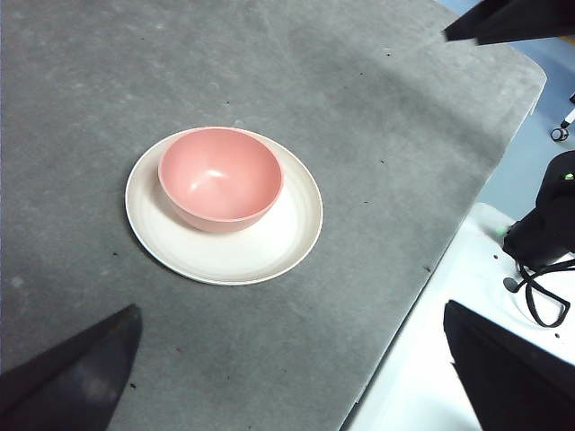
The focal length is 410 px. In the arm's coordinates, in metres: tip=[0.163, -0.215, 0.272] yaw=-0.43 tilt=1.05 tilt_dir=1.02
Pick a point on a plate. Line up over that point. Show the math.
Plate: at (225, 257)
Where the gripper would land: below the picture
Gap right in the picture ≈ -0.023 m
Gap up in the picture ≈ 0.170 m
Picture right, in the arm's axes = (cos(yaw), sin(yaw)) = (cos(-0.43), sin(-0.43)) = (0.909, -0.417)
Picture up, in the arm's axes = (-sin(yaw), cos(yaw)) = (0.417, 0.909)
Move = gap right × picture right + gap up × picture up = -0.023 × (0.909, -0.417) + 0.170 × (0.417, 0.909) = (0.050, 0.164) m
Target = tip + move = (0.163, -0.215) + (0.050, 0.164) = (0.213, -0.051) m
Length of the move = √(0.050² + 0.164²) = 0.171 m
Already lined up (within 0.02 m)? 0.171 ≥ 0.02, so no
